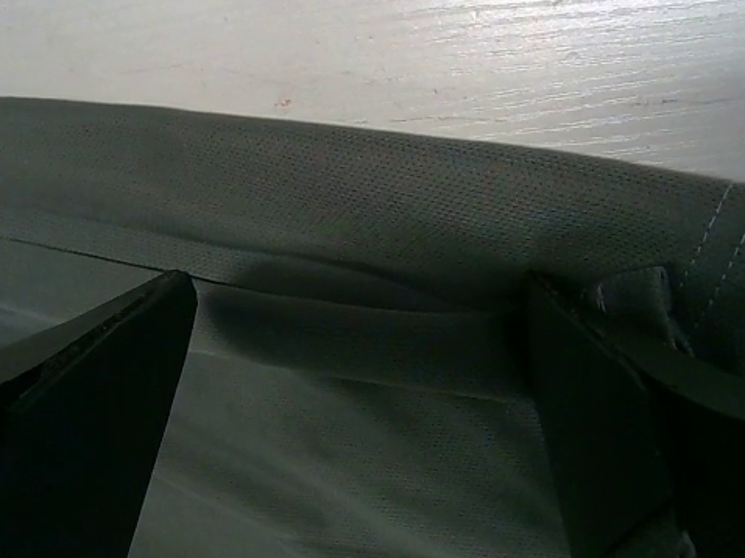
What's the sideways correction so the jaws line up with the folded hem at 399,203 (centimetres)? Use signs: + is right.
1.1

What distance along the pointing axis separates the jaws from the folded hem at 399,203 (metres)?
0.022

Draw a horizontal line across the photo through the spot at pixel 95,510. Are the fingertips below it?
no

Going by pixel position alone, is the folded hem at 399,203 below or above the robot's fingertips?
above

